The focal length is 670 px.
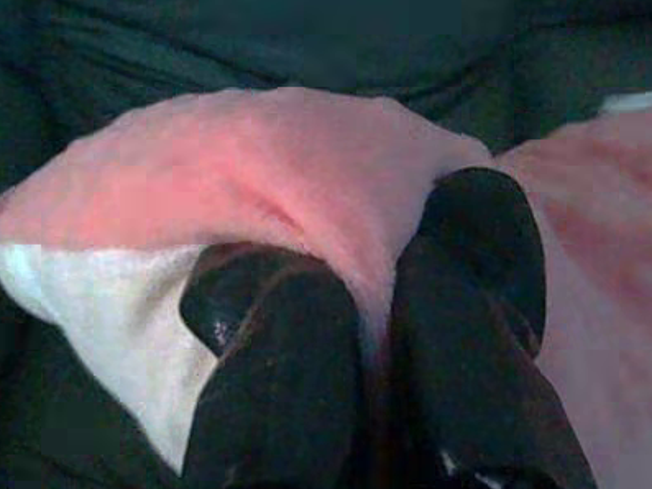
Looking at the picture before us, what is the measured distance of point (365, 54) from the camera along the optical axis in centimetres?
63.1

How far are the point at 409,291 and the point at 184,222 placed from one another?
44 mm

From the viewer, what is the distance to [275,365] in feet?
0.208

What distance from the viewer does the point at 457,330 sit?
68mm

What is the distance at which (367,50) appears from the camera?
0.629 meters

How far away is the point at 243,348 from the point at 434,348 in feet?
0.061

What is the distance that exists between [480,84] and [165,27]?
34.3 cm

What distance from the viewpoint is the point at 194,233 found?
0.101 m

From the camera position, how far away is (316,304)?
70 mm

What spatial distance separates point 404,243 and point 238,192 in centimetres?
2.6

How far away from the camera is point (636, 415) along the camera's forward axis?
114mm

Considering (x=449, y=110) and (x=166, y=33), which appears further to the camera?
(x=449, y=110)

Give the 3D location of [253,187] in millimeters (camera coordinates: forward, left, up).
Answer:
(95, 10, 8)

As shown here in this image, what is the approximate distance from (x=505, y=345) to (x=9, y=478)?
45.3cm

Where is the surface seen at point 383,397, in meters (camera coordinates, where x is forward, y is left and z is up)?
(0.072, -0.006, -0.016)

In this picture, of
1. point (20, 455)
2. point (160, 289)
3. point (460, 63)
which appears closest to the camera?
point (160, 289)

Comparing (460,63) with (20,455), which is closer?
(20,455)

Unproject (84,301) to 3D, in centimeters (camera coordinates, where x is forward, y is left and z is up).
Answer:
(13.3, 4.9, -1.1)

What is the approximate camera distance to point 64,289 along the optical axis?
13.9 centimetres

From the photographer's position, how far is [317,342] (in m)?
0.066

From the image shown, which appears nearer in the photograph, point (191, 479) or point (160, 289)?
point (191, 479)

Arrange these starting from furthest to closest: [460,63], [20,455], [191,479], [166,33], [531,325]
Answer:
[460,63] → [166,33] → [20,455] → [531,325] → [191,479]

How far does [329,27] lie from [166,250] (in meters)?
0.541
